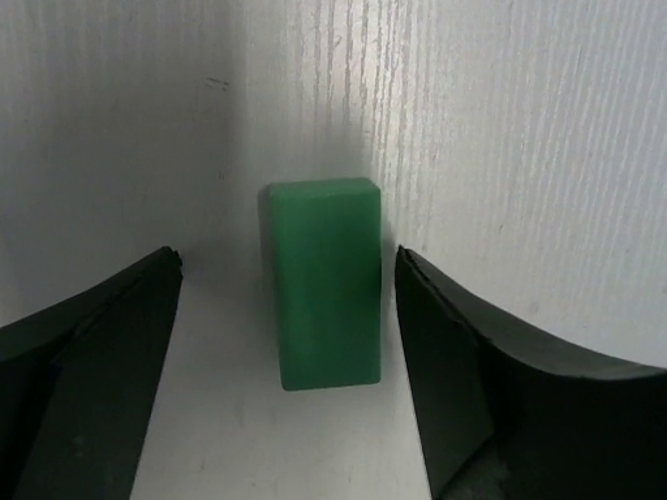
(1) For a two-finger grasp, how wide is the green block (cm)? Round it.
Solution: 3
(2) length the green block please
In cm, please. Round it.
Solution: 6
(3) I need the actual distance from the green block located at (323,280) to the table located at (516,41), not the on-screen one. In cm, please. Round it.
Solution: 9
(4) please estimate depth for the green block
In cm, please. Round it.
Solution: 14
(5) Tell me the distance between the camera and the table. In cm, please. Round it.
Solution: 14
